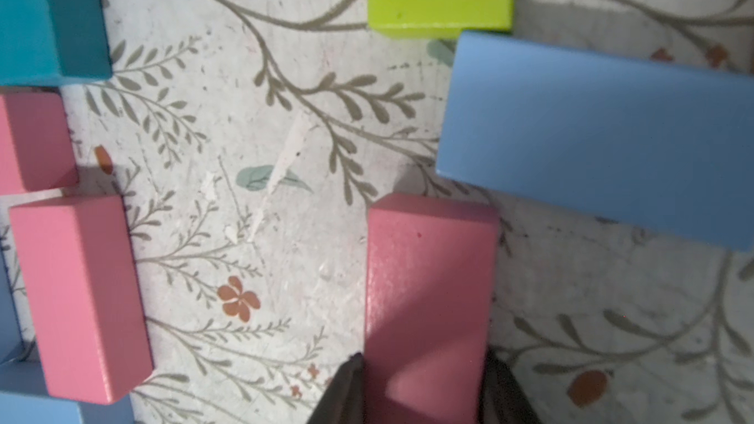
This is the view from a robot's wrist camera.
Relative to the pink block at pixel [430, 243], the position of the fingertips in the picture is lower.
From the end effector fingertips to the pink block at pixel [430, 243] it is 39 mm.
